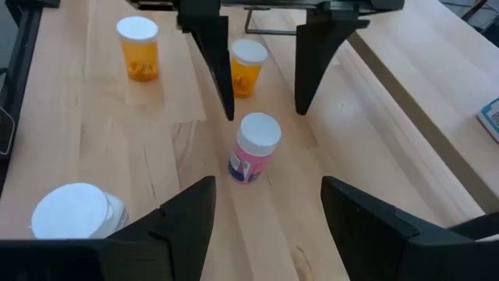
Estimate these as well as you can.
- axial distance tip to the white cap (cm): 11.0
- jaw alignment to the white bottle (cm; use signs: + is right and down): -10.9, 3.3
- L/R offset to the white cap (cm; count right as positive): -0.5
